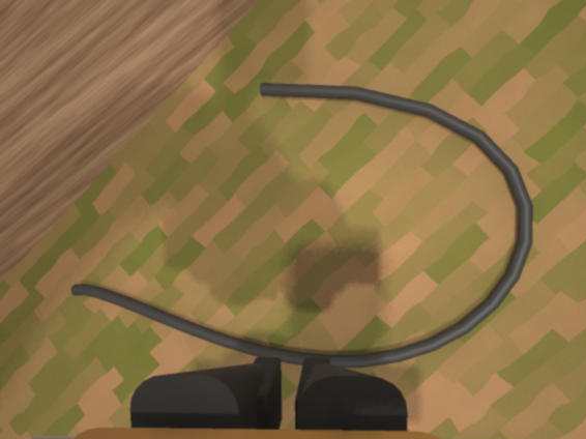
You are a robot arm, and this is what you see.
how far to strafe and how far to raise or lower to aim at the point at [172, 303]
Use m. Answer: Left: 0.070 meters, up: 0.003 meters
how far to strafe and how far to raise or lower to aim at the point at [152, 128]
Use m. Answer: Left: 0.082 meters, up: 0.090 meters
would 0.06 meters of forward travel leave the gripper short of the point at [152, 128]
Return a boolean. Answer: True
